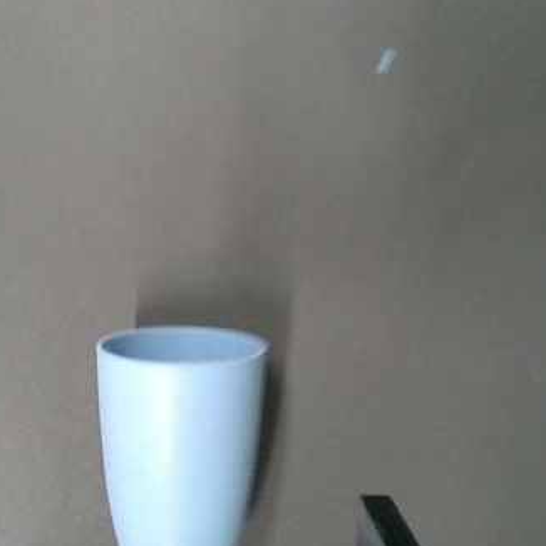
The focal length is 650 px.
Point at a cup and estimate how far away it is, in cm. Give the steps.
Position in the image: (180, 454)
Edges: (103, 456), (258, 456)
Size in pixels = 258 - 103 = 155 px
True size ≈ 7.1 cm
Distance = focal length × true size / size in pixels = 650 × 7.1 / 155 = 29.8 cm
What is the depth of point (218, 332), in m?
0.329
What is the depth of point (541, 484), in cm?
32.9
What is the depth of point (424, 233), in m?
0.332
